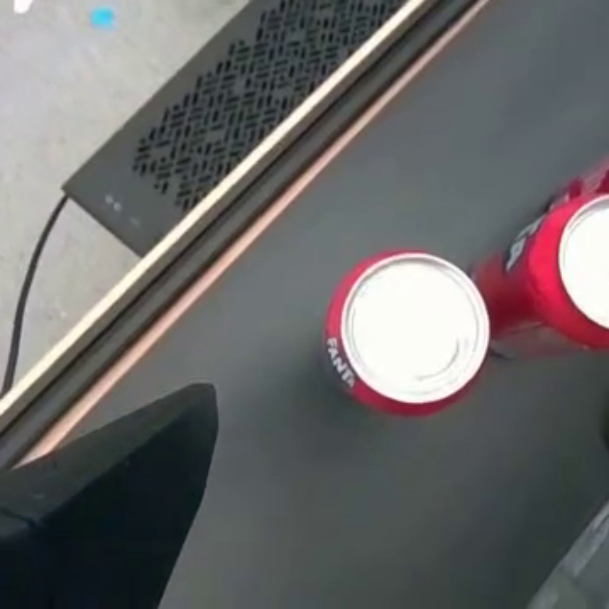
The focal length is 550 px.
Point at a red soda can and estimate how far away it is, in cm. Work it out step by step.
Location: (408, 315)
Endpoints: (331, 307), (485, 359)
Span in pixels = √((485 − 331)² + (359 − 307)²) = 163 px
True span ≈ 5.9 cm
Depth = focal length × true span ÷ span in pixels = 550 × 5.9 ÷ 163 = 19.9 cm
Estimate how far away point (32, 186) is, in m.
1.17
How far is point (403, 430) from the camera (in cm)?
31.3
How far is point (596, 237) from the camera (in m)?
0.21
